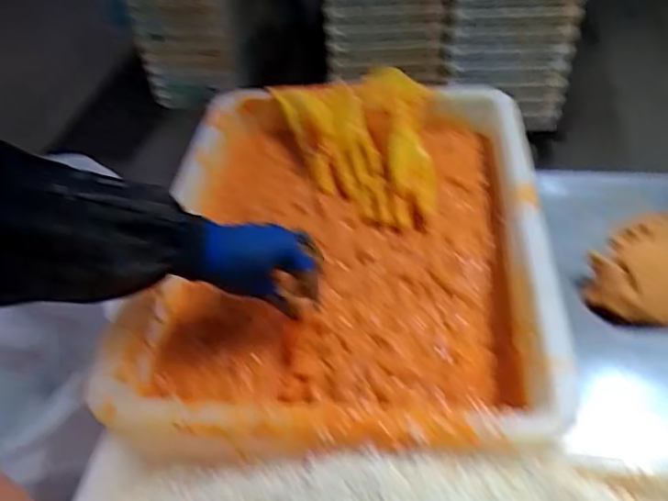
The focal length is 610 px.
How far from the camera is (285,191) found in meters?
0.787

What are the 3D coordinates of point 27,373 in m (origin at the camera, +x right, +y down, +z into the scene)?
(-0.521, 0.209, 1.043)

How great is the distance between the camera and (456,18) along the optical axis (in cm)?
194.1

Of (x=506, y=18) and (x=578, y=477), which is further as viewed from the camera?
(x=506, y=18)

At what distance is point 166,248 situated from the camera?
48.8 cm

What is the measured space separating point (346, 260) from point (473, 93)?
335 millimetres

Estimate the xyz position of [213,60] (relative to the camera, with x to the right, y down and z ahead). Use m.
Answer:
(-0.459, -0.724, 2.338)

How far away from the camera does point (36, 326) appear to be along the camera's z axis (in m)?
0.984

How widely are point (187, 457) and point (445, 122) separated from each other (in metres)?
0.571

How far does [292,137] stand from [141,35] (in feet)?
5.929

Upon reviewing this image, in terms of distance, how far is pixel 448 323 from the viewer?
64.9cm

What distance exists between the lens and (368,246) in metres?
0.694

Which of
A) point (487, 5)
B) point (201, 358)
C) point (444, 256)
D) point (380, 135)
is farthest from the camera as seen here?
point (487, 5)

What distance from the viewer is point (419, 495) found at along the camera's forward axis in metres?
0.443

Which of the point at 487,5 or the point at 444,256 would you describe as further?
the point at 487,5

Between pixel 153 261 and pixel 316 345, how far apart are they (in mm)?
200

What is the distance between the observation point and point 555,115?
7.224 feet

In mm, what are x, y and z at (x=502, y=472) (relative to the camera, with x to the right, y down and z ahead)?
(125, 164, 455)

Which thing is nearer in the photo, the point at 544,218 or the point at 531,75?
the point at 544,218

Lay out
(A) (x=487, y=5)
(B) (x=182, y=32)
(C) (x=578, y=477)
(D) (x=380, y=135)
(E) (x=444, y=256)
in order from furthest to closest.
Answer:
(B) (x=182, y=32)
(A) (x=487, y=5)
(D) (x=380, y=135)
(E) (x=444, y=256)
(C) (x=578, y=477)

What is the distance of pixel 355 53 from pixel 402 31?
17.9 cm

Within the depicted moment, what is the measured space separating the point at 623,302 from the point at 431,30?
56.65 inches

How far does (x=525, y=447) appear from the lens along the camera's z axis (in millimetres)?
462
